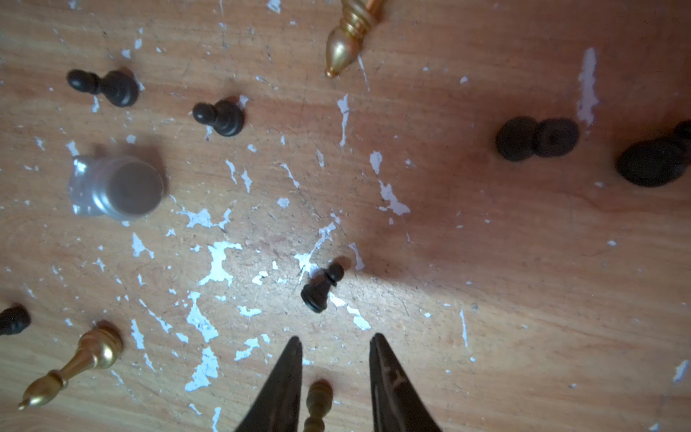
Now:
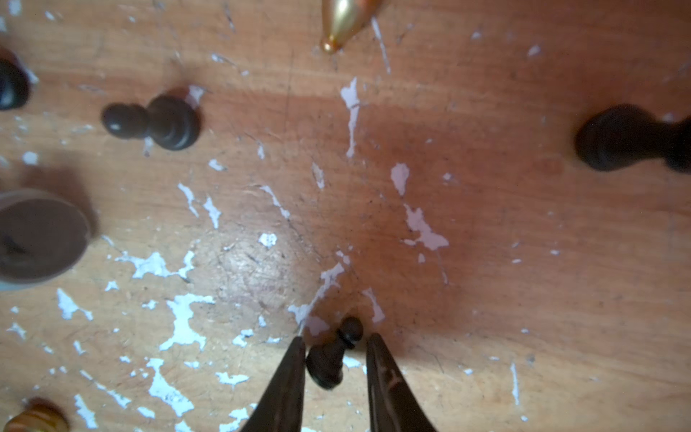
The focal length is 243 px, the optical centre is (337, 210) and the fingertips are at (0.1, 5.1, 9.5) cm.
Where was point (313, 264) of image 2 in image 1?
[314, 222]
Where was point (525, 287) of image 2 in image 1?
[468, 247]
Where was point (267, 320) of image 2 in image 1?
[278, 264]
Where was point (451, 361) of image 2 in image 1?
[414, 306]
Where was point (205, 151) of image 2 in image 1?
[245, 138]
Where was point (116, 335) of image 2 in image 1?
[169, 271]
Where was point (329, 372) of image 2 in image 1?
[320, 300]
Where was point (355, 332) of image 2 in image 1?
[338, 273]
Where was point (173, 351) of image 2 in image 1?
[208, 287]
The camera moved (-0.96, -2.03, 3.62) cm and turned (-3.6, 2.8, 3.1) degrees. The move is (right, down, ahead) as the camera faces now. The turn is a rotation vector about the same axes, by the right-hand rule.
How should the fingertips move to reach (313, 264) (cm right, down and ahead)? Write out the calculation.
Match in image 1: (314, 222)
Lens distortion: small
Without the rotation = (314, 222) rotated by (3.6, -2.8, -3.1) degrees = (302, 208)
Shift in y = 208 - 264 = -56 px
Pixels from centre = 208 - 210 = -2 px
Depth = (focal length × move down - pixels from centre × move ahead) / shift = (243 × (-2.03) - (-2) × 3.62) / (-56) = (-493.29 - (-7.24)) / (-56) = -486.05 / (-56) = 8.7 cm
Right of the camera = (x - centre x) × depth / focal length = (313 - 337) × 8.7 / 243 = -0.9 cm
Down from the camera = (y - centre y) × depth / focal length = (264 - 210) × 8.7 / 243 = 1.9 cm
From the fingertips = (right, down, depth) - fingertips = (-0.9, 1.9, 8.7) - (0.1, 5.1, 9.5) = (-1.0, -3.2, -0.8) cm
If I closed now, would that point be between the fingertips? no
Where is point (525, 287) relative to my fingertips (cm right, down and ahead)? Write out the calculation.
Match in image 1: (468, 247)
Lens distortion: small
Without the rotation = (468, 247) rotated by (3.6, -2.8, -3.1) degrees = (454, 224)
Shift in x = 454 - 525 = -71 px
Pixels from centre = 454 - 337 = 117 px
Depth = (focal length × move right - pixels from centre × move ahead) / shift = (243 × (-0.96) - 117 × 3.62) / (-71) = (-233.28 - 423.54) / (-71) = -656.82 / (-71) = 9.3 cm
Right of the camera ≈ 7.2 cm
Down from the camera ≈ 2.7 cm
From the fingertips = (right, down, depth) - fingertips = (7.2, 2.7, 9.3) - (0.1, 5.1, 9.5) = (7.1, -2.4, -0.2) cm
If I closed now, would that point be between the fingertips? no
